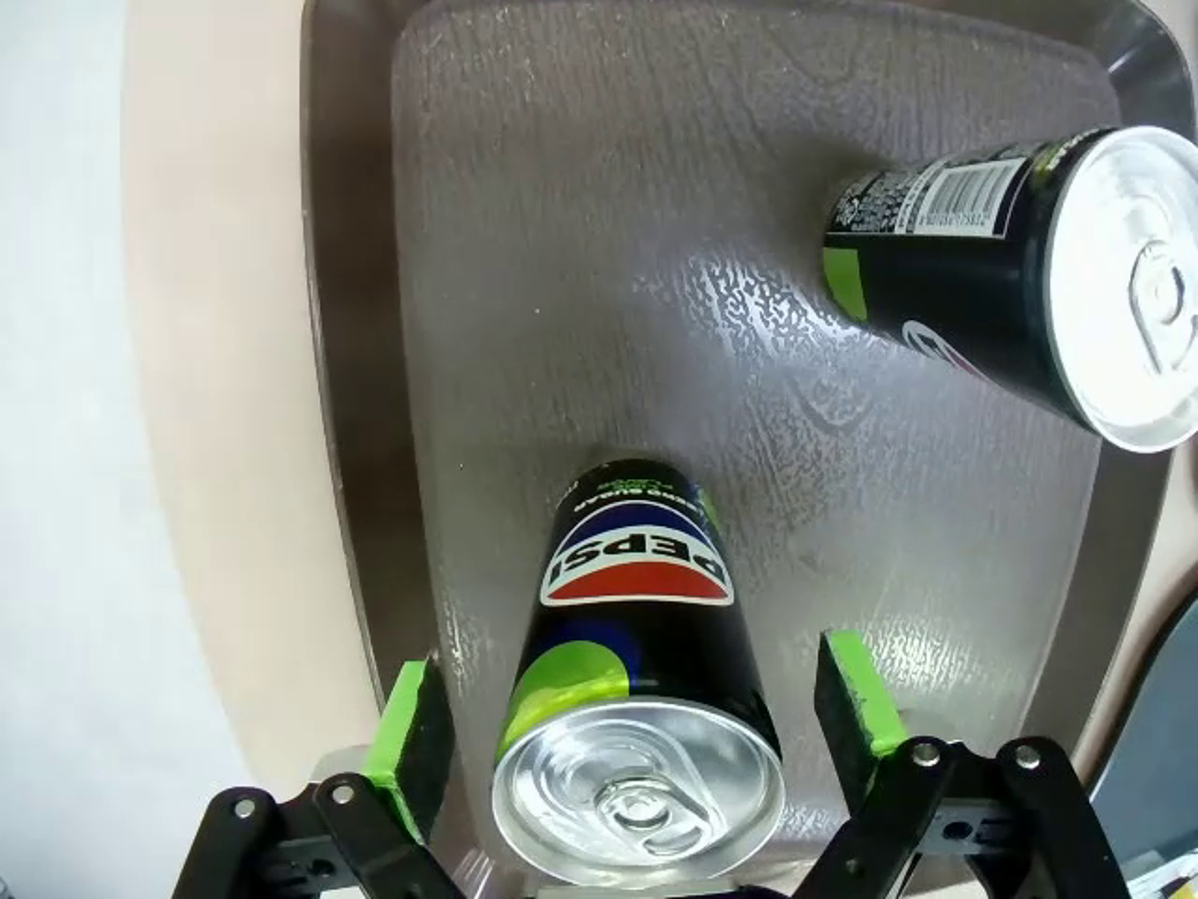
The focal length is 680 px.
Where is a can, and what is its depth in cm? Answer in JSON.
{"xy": [639, 759], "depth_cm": 10.6}
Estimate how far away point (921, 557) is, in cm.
22.2
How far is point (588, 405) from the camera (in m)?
0.206
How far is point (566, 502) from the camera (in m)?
0.200
